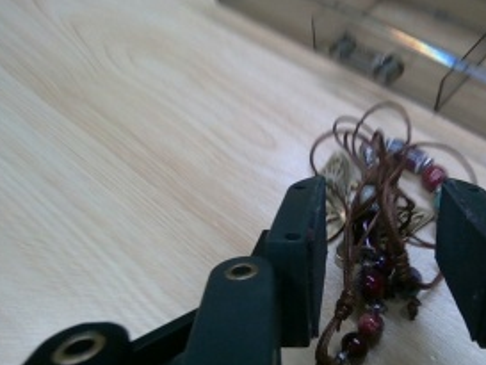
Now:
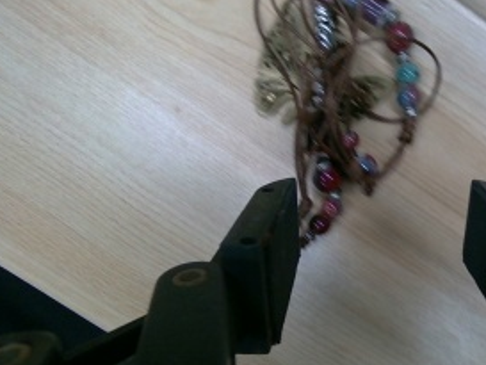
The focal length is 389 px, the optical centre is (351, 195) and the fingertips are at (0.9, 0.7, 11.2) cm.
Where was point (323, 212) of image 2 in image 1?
[361, 328]
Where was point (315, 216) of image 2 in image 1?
[352, 333]
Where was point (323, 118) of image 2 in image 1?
[371, 217]
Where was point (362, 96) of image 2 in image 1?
[406, 216]
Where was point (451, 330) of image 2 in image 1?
out of view
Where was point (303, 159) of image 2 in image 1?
[348, 254]
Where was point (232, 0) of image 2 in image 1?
[291, 150]
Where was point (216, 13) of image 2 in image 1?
[276, 157]
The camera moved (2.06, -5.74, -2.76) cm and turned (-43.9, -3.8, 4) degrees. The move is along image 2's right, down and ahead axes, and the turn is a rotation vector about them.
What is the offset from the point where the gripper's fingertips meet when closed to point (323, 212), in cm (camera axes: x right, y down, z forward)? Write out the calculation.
In image 1: (361, 328)
Lens distortion: small
Without the rotation = (361, 328) rotated by (43.9, 3.8, -4) degrees = (388, 11)
Shift in y = 11 − 212 = -201 px
Pixels from centre = 11 − 195 = -184 px
Depth = (focal length × move down − pixels from centre × move ahead) ÷ shift = (389 × (-5.74) − (-184) × (-2.76)) ÷ (-201) = (-2232.86 − 507.84) ÷ (-201) = -2740.7 ÷ (-201) = 13.6 cm
Right of the camera = (x − centre x) × depth ÷ focal length = (323 − 351) × 13.6 ÷ 389 = -1.0 cm
Down from the camera = (y − centre y) × depth ÷ focal length = (212 − 195) × 13.6 ÷ 389 = 0.6 cm
From the fingertips = (right, down, depth) − fingertips = (-1.0, 0.6, 13.6) − (0.9, 0.7, 11.2) = (-1.9, -0.1, 2.4) cm
Between the fingers? no
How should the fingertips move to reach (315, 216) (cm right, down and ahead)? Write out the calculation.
In image 1: (352, 333)
Lens distortion: small
Without the rotation = (352, 333) rotated by (43.9, 3.8, -4) degrees = (378, 17)
Shift in y = 17 − 216 = -199 px
Pixels from centre = 17 − 195 = -178 px
Depth = (focal length × move down − pixels from centre × move ahead) ÷ shift = (389 × (-5.74) − (-178) × (-2.76)) ÷ (-199) = (-2232.86 − 491.28) ÷ (-199) = -2724.14 ÷ (-199) = 13.7 cm
Right of the camera = (x − centre x) × depth ÷ focal length = (315 − 351) × 13.7 ÷ 389 = -1.3 cm
Down from the camera = (y − centre y) × depth ÷ focal length = (216 − 195) × 13.7 ÷ 389 = 0.7 cm
From the fingertips = (right, down, depth) − fingertips = (-1.3, 0.7, 13.7) − (0.9, 0.7, 11.2) = (-2.2, 0.0, 2.5) cm
Between the fingers? no
